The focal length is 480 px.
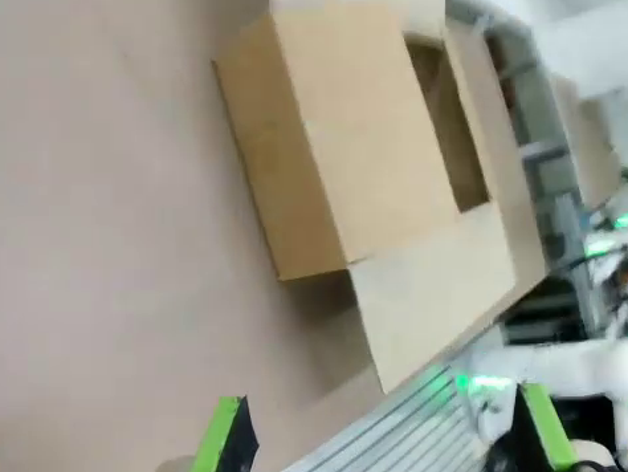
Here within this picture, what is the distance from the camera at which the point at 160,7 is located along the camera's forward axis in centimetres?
44.6

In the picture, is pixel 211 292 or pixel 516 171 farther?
pixel 516 171

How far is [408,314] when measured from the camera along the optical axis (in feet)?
1.552

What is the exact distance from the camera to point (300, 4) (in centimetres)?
44.2

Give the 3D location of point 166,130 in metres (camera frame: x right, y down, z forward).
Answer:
(-0.139, -0.099, 0.431)

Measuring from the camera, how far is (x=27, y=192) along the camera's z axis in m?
0.334

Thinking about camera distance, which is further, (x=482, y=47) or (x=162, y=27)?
(x=482, y=47)

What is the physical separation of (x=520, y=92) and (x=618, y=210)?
4.033 ft

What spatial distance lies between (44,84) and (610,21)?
219.3 centimetres

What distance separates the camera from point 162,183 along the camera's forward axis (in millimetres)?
421

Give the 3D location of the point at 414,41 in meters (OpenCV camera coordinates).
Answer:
(0.129, -0.258, 0.593)

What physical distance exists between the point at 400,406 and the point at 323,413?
0.337 meters

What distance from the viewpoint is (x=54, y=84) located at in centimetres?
36.0

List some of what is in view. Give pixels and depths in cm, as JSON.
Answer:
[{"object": "box", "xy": [359, 155], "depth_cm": 43.2}]

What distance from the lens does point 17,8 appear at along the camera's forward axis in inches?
13.34

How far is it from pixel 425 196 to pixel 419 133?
64mm

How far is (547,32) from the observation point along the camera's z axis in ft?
5.990

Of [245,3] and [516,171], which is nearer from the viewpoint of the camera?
[245,3]
